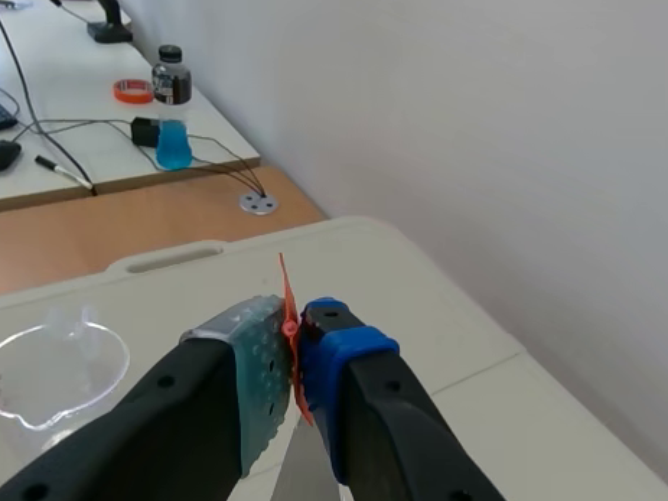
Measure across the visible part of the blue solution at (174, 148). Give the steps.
Actual span ≈ 9.2 cm
Edge pixels: (174, 120), (174, 169)
Span in the image = 169 - 120 = 49 px
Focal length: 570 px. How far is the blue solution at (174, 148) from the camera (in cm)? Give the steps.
Distance from the camera = focal length × actual span / span in the image = 570 × 9.2 / 49 = 107.0 cm
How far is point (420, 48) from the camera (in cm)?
76.3
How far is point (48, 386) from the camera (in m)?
0.415
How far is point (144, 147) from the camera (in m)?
1.128
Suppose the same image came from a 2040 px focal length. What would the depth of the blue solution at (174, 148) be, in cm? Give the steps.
Distance from the camera = focal length × actual span / span in the image = 2040 × 9.2 / 49 = 383.0 cm
